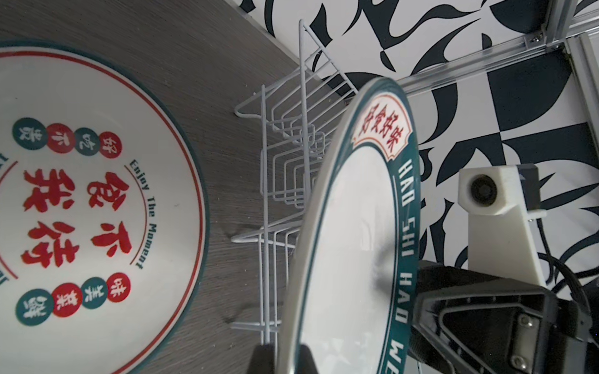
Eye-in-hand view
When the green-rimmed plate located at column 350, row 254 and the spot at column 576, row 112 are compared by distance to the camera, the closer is the green-rimmed plate located at column 350, row 254.
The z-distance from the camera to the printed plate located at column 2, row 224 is 17.5cm.
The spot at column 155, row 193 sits 25.9cm from the camera.
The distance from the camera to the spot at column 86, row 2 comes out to 25.1cm.
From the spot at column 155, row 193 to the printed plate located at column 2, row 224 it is 10.0cm.
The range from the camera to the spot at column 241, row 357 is 34.2cm.
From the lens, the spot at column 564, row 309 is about 19.7cm away.
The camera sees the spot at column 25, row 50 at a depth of 18.3cm.
